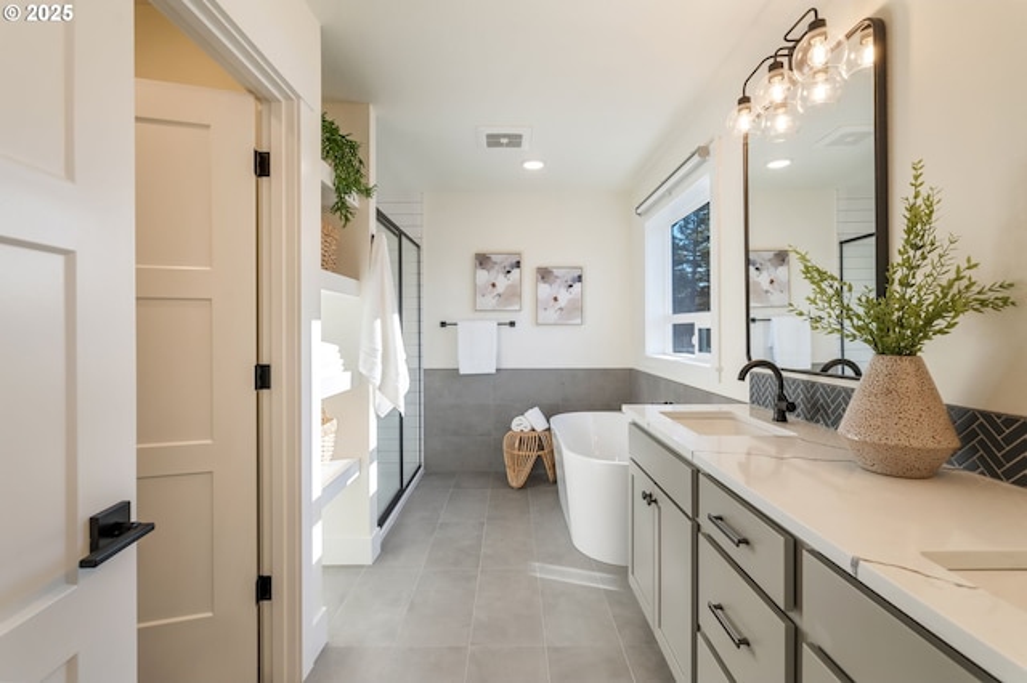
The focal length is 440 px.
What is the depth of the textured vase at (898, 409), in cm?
101.0
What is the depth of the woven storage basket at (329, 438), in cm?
213.9
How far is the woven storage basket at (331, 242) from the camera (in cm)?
208.2
